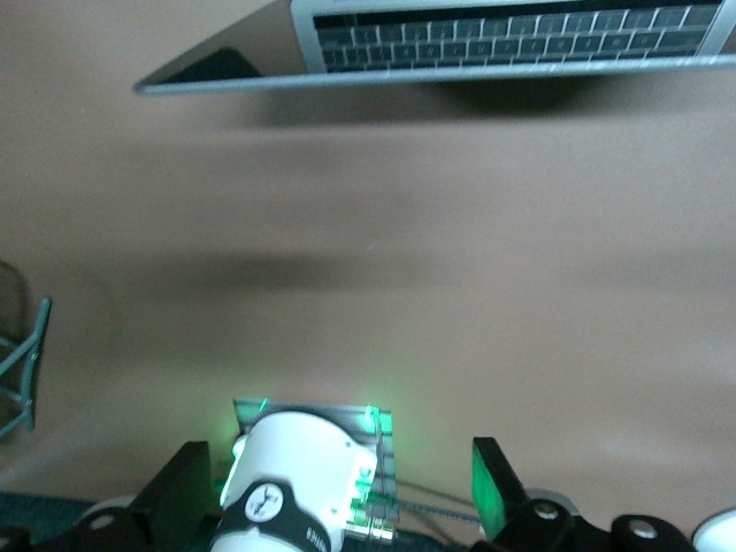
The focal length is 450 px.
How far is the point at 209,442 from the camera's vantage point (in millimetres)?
599

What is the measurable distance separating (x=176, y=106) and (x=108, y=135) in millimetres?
76

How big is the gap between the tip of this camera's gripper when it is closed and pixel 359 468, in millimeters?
405

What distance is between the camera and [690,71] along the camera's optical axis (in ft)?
0.99

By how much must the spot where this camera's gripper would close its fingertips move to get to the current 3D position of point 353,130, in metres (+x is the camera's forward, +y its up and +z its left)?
(0.195, 0.184, 0.004)

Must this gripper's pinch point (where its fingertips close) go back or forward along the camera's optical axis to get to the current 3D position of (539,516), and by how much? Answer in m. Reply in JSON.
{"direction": "back", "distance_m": 0.063}

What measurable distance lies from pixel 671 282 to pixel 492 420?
0.23 meters

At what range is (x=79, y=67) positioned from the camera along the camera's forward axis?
368 mm

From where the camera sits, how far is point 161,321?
50.0 centimetres

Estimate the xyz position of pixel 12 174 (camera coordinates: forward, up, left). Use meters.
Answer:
(0.432, 0.104, 0.352)

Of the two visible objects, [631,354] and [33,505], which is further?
[33,505]

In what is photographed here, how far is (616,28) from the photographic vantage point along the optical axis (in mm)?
295

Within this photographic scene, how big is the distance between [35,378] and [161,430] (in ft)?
0.59

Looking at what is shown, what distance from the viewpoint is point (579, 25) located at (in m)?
0.30

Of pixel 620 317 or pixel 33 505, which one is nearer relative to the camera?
pixel 620 317

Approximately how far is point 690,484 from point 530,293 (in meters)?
0.32

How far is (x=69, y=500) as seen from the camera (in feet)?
2.44

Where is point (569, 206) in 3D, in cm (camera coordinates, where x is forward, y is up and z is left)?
(36.2, 6.1, -16.1)

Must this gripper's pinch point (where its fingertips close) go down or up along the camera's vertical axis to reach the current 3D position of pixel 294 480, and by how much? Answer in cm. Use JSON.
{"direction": "down", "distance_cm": 15.3}

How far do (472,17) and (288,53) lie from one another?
0.449ft

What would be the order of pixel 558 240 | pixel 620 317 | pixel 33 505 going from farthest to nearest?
pixel 33 505
pixel 620 317
pixel 558 240

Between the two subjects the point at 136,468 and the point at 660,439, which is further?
the point at 136,468

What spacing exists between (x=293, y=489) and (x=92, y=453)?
38.5 centimetres

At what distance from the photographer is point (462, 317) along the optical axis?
1.419ft

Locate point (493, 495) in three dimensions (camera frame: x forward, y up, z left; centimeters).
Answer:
(12.1, -5.8, -3.3)

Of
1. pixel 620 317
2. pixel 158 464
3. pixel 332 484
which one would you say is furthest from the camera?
pixel 158 464

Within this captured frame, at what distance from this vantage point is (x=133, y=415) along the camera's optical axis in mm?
596
